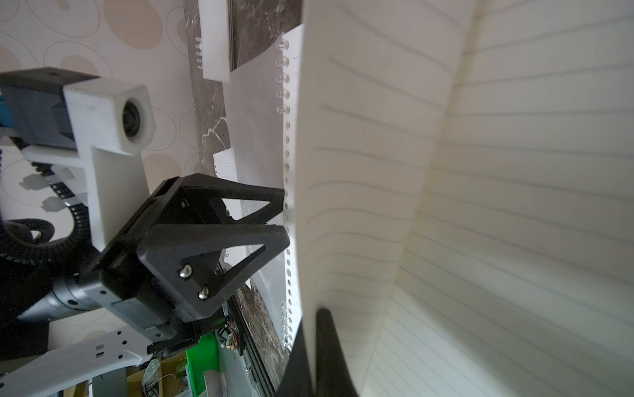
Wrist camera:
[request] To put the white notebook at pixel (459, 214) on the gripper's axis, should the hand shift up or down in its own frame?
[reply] up
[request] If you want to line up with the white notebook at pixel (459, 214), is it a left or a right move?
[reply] right
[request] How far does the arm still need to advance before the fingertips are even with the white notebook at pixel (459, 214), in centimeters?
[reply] 0.8
